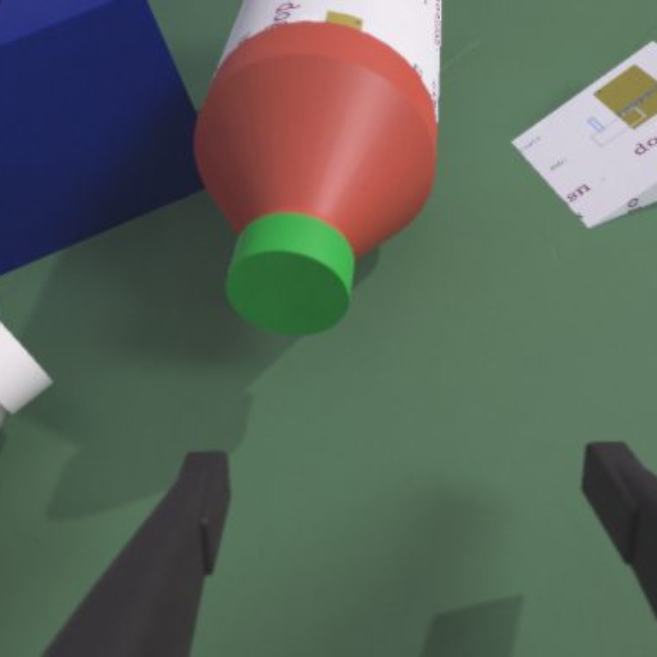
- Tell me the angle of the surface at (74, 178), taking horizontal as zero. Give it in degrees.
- approx. 90 deg
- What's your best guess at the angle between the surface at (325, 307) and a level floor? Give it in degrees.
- approx. 90 deg
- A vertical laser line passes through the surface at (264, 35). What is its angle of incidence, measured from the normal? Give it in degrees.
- approx. 11 deg
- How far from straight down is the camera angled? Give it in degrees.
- approx. 44 deg
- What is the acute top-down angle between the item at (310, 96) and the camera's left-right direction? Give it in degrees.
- approx. 83 deg
